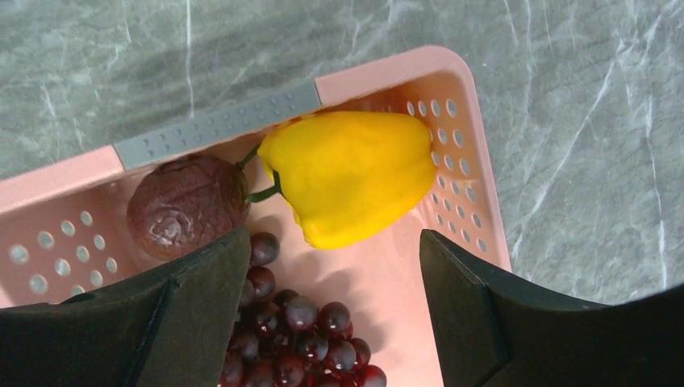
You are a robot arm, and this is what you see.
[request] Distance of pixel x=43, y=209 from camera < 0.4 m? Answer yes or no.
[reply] Yes.
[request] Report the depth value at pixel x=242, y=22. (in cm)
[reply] 20.2 cm.
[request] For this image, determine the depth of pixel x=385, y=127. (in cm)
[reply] 17.3 cm.
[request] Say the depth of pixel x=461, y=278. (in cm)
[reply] 9.3 cm.
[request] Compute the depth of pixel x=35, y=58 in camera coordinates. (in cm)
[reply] 18.7 cm.
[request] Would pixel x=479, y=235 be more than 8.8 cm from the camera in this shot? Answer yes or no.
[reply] Yes.
